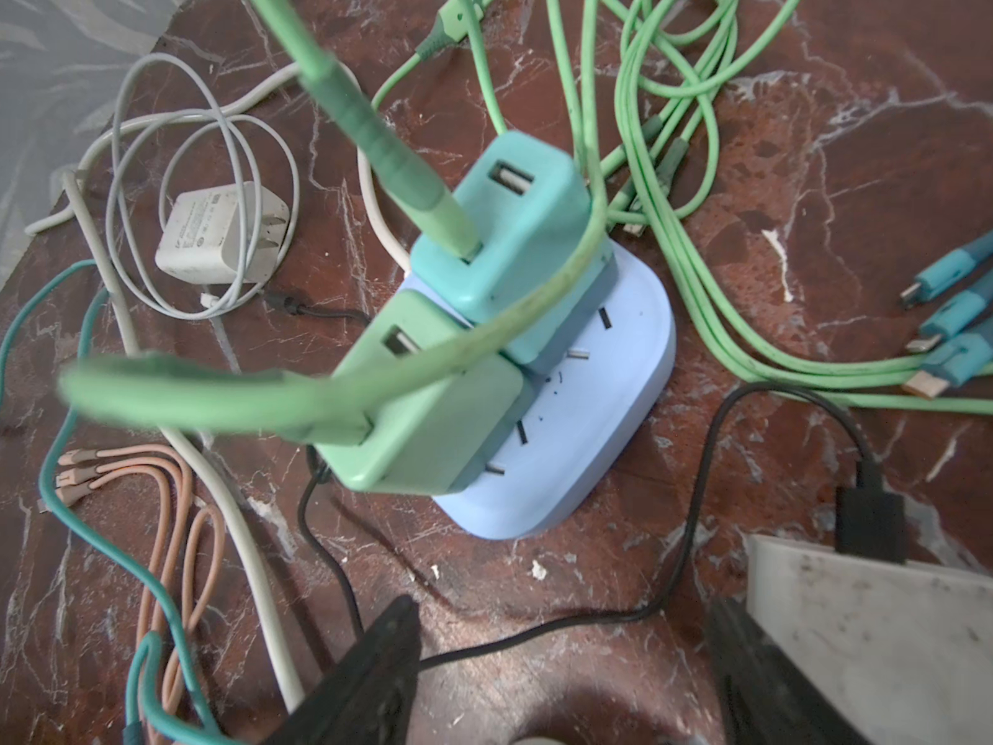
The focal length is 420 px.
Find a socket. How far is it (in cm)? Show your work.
Position in the image: (577, 438)
Opposite edges: (483, 538), (661, 283)
Span in the image = sqrt((661 - 483)^2 + (538 - 283)^2) = 311 px
Physical span ≈ 9.0 cm
Distance from the camera = focal length * physical span / span in the image = 420 * 9.0 / 311 = 12.2 cm
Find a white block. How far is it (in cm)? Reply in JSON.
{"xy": [900, 644], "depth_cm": 9.3}
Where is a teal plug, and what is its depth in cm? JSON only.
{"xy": [519, 225], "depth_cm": 9.0}
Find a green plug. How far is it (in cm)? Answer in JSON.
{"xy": [429, 413], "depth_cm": 9.0}
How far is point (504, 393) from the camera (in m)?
0.110
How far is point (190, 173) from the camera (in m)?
0.286
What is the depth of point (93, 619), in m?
0.217
